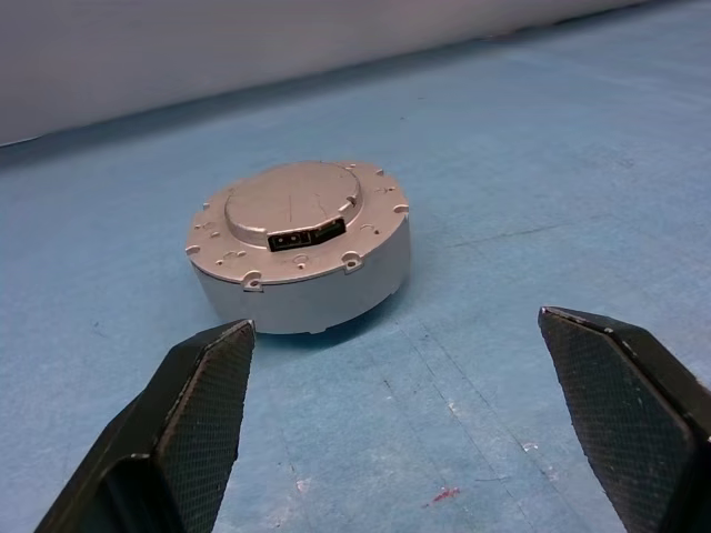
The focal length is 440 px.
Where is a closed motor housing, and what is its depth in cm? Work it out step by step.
Location: (299, 247)
Endpoints: (187, 247), (409, 247)
Size in the image = 409 − 187 = 222 px
True size ≈ 9.2 cm
Distance from the camera = focal length × true size ÷ size in the image = 440 × 9.2 ÷ 222 = 18.2 cm
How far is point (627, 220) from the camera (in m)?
0.22
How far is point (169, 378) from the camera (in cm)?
7.4
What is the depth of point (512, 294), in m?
0.19
